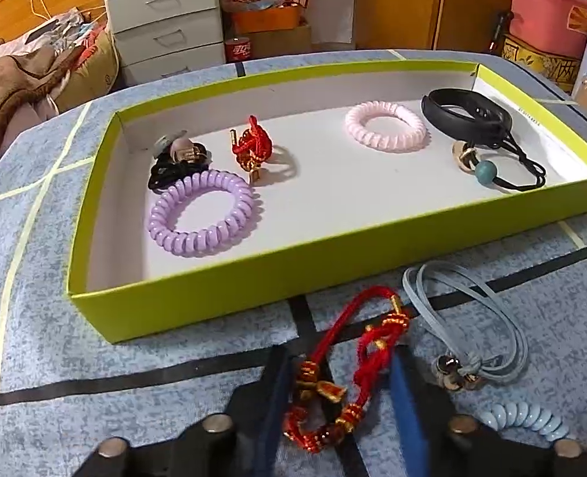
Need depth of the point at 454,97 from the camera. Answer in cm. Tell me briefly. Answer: Close to 23.3 centimeters.
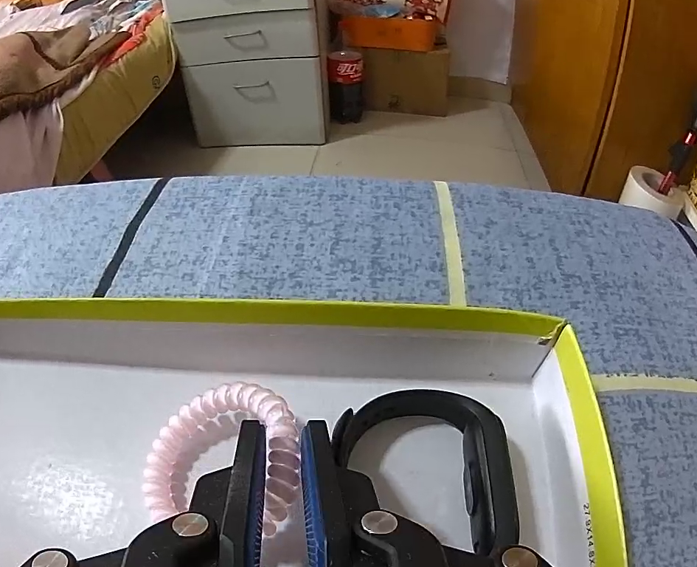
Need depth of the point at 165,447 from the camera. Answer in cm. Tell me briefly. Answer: Close to 12.5 centimeters.
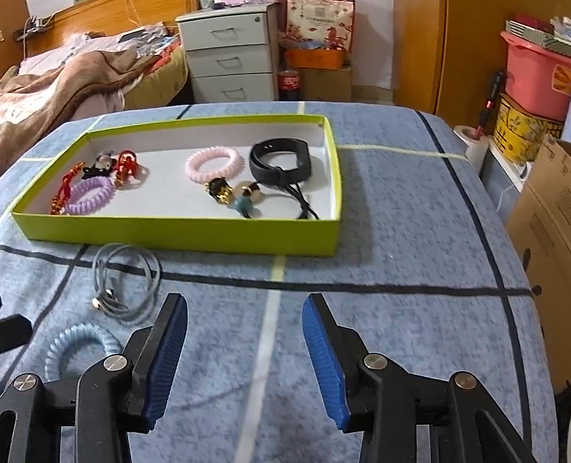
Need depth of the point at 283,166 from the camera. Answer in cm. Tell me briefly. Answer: Close to 27.6 centimeters.
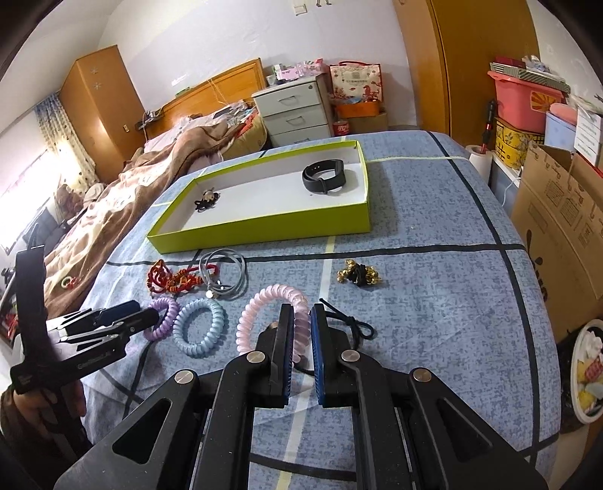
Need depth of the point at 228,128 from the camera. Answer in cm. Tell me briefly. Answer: Close to 122.1 centimeters.
